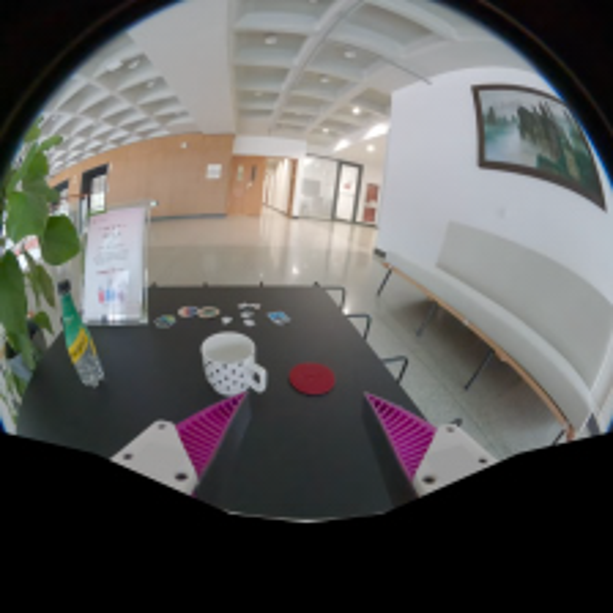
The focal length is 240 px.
camera-nearest of point (x=414, y=354) and point (x=346, y=149): point (x=414, y=354)
nearer item, point (x=190, y=253) vs point (x=463, y=157): point (x=463, y=157)
farther target (point (x=447, y=127), point (x=173, y=146)): point (x=173, y=146)
camera range to point (x=376, y=266) (m): 3.03
